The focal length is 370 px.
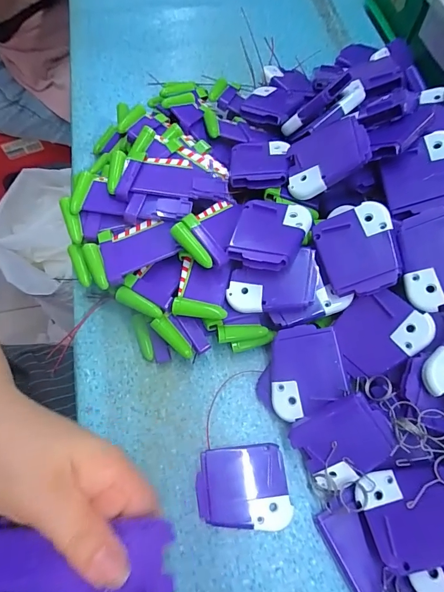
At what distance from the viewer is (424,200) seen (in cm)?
25.2

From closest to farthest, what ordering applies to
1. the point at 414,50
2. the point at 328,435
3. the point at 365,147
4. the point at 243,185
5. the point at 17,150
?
the point at 328,435 < the point at 365,147 < the point at 243,185 < the point at 414,50 < the point at 17,150

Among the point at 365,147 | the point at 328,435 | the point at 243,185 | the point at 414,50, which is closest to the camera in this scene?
the point at 328,435

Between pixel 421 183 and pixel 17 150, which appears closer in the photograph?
pixel 421 183

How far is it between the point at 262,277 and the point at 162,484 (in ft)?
0.530

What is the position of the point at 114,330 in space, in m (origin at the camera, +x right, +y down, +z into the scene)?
(-0.088, 0.029, 0.302)

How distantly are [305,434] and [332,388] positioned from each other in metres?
0.035

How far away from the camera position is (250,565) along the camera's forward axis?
0.776ft

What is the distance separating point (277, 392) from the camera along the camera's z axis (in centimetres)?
25.7

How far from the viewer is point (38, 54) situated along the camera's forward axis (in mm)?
634

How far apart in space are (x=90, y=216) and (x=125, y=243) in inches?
1.37

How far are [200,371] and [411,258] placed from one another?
0.170 m

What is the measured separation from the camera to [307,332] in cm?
25.9

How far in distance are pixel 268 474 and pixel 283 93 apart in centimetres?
34.6

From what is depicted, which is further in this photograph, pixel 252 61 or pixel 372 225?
pixel 252 61

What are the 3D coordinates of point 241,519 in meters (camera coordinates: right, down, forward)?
(0.013, 0.147, 0.242)

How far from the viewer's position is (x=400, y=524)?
0.700 feet

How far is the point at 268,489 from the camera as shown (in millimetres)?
249

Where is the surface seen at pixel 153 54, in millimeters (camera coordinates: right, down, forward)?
(-81, -287, 436)

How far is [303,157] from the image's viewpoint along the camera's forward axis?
28.8 centimetres

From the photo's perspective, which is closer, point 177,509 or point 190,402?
point 177,509

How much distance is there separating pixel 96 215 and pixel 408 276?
0.226 metres

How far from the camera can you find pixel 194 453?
26.4cm
